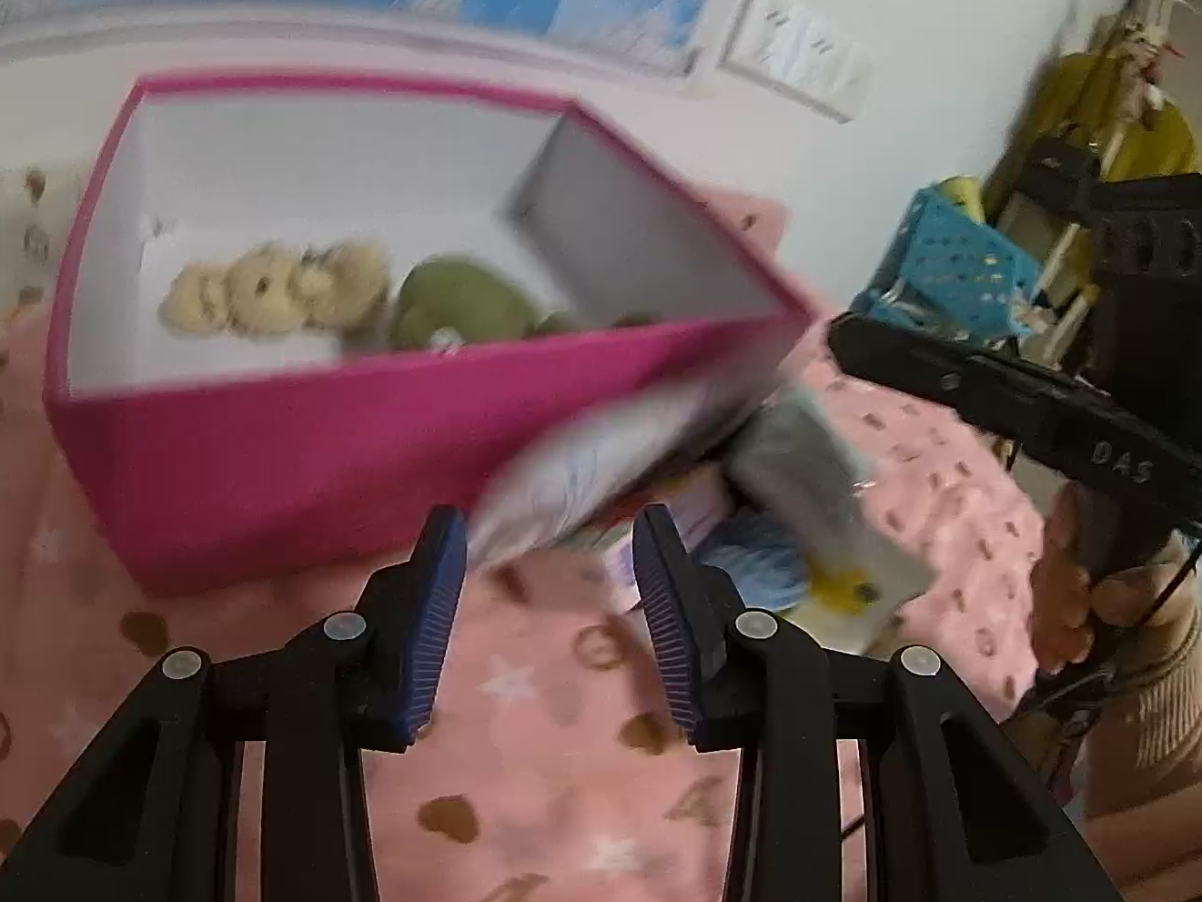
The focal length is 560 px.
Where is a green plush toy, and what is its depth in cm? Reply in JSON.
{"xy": [454, 300], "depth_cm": 22.9}
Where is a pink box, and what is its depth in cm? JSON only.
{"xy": [221, 461], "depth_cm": 12.5}
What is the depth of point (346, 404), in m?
0.133
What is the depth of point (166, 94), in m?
0.226
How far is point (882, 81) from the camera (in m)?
0.537
